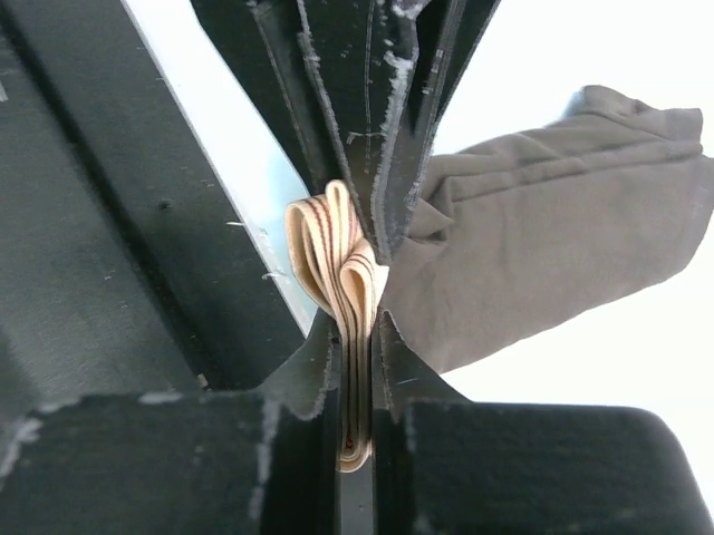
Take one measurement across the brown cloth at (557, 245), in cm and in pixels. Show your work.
True size ≈ 11.0 cm
Edge pixels: (510, 135), (585, 310)
Apparent size = sqrt((585 - 510)^2 + (310 - 135)^2) = 190 px
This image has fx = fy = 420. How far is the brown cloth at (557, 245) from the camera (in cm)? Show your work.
Depth = focal length * true size / apparent size = 420 * 11.0 / 190 = 24.3 cm
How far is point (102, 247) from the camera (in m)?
0.14
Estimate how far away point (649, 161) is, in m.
0.27
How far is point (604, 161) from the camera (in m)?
0.26
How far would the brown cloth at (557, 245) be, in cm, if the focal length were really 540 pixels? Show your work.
Depth = focal length * true size / apparent size = 540 * 11.0 / 190 = 31.3 cm
